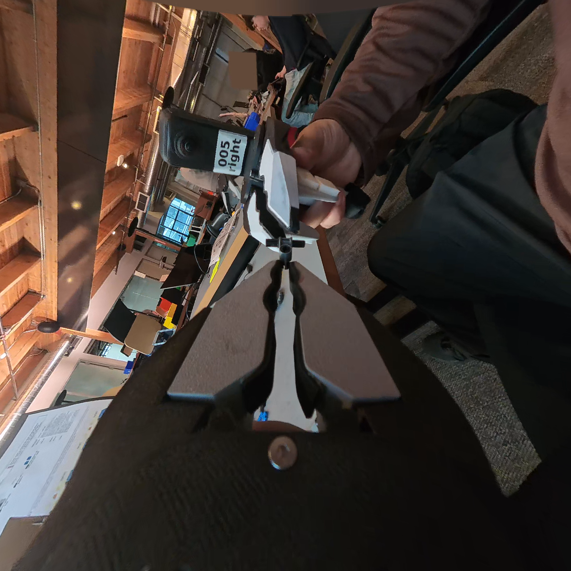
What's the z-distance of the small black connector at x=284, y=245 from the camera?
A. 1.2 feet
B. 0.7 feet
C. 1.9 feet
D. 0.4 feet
D
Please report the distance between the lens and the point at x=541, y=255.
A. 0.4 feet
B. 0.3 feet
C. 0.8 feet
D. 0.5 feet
C
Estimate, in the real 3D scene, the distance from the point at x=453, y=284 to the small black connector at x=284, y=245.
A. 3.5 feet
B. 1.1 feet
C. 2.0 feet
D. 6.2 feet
B
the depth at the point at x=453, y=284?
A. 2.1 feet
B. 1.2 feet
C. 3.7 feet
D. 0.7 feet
B
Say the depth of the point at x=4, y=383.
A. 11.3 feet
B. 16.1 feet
B
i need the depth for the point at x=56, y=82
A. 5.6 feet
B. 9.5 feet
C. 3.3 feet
B
